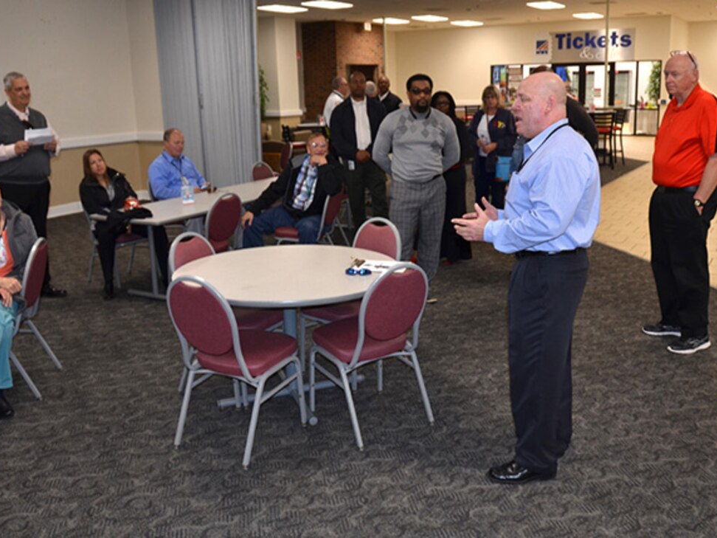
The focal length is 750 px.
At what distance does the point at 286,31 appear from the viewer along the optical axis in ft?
50.2

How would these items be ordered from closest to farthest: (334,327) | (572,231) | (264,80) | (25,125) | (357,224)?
1. (572,231)
2. (334,327)
3. (25,125)
4. (357,224)
5. (264,80)

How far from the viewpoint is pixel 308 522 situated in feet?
9.81

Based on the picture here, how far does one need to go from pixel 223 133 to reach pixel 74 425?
5749 millimetres

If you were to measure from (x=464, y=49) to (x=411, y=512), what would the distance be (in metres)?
20.1

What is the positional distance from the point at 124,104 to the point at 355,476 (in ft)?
30.3

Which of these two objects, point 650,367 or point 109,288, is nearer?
point 650,367

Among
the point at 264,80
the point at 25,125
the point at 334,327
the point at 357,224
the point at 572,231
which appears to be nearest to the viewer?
the point at 572,231

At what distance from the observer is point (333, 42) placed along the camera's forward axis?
17.1 m

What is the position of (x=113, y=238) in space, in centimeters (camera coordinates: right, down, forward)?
(-206, -26, 629)

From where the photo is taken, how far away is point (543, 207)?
2.81 metres

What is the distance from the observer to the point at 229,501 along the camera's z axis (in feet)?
10.4

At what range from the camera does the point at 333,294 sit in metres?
3.51

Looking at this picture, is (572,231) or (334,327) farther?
(334,327)

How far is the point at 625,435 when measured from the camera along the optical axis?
3.68m

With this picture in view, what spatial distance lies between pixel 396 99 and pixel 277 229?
3.92 meters

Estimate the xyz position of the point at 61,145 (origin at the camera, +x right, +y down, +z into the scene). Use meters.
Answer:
(-4.03, -1.68, 10.18)

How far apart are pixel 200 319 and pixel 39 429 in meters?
1.30

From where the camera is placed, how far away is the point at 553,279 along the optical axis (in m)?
2.96

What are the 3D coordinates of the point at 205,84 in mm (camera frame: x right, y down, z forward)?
(-1836, -2212, 9016)

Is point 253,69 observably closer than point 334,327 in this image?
No

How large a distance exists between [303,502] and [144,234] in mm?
3934

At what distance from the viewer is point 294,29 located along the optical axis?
15539mm
